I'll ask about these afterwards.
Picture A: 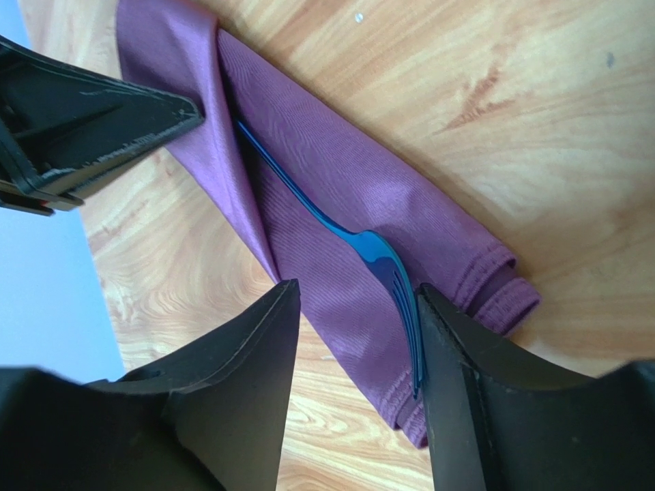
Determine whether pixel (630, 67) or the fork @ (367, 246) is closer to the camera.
pixel (630, 67)
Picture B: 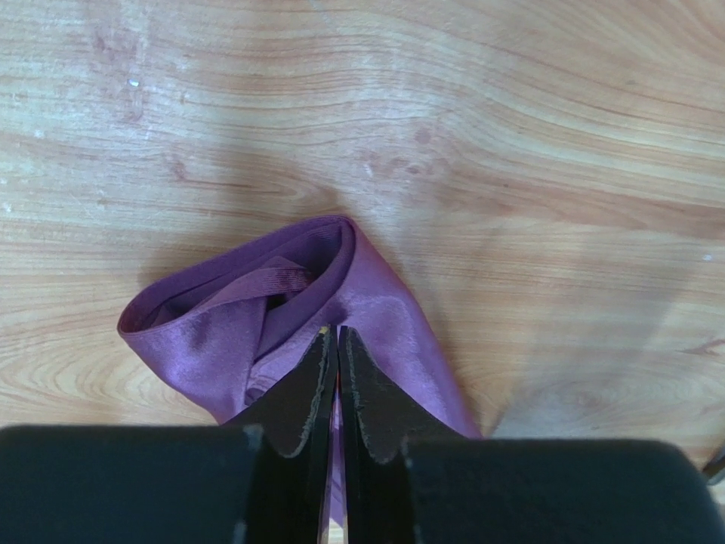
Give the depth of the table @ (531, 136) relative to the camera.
0.169 m
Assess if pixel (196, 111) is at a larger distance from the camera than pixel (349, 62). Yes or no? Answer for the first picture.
yes
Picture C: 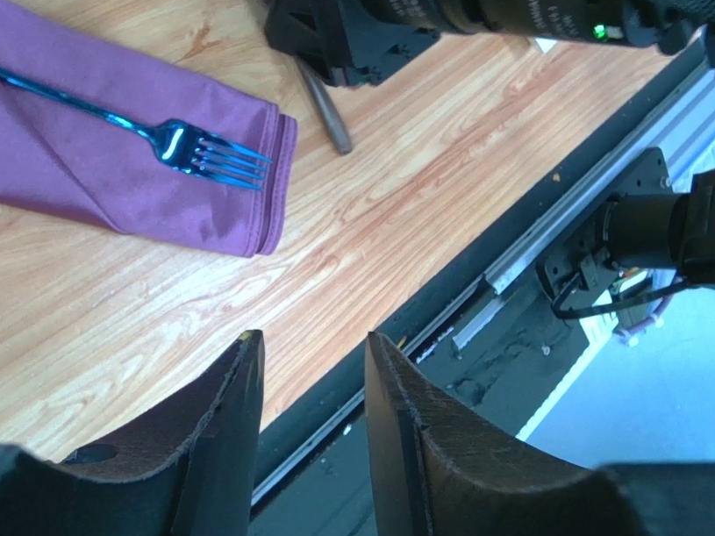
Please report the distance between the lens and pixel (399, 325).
0.395 m
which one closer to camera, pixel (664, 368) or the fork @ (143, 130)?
the fork @ (143, 130)
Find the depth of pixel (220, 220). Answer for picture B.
0.160 m
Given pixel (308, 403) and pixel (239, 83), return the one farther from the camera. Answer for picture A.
pixel (308, 403)
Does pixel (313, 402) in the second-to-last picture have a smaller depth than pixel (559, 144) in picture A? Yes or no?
yes
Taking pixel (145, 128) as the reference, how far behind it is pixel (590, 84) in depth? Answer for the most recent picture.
0.236 m
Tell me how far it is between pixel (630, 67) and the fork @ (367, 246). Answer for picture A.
0.097 m
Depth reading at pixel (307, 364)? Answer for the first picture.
0.242 m
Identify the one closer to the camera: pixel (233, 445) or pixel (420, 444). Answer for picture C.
pixel (420, 444)
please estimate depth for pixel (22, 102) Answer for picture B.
0.130 m
